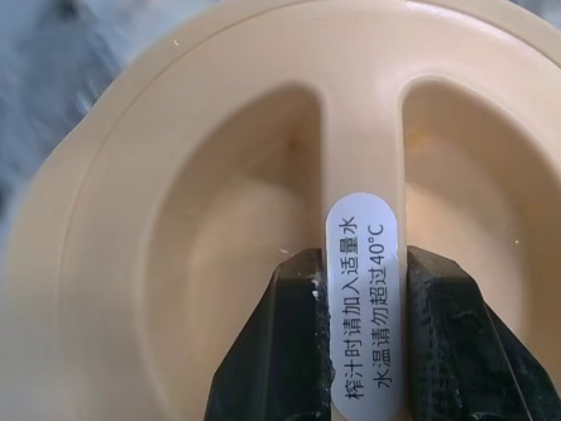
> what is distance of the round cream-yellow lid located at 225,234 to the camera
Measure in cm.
11.4 centimetres.
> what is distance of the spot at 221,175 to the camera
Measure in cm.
11.2 centimetres.
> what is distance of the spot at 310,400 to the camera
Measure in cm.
6.0 centimetres.
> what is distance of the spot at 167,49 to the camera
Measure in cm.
11.0 centimetres.
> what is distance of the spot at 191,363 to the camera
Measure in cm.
10.4 centimetres.
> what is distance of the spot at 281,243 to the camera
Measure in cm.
11.4 centimetres.
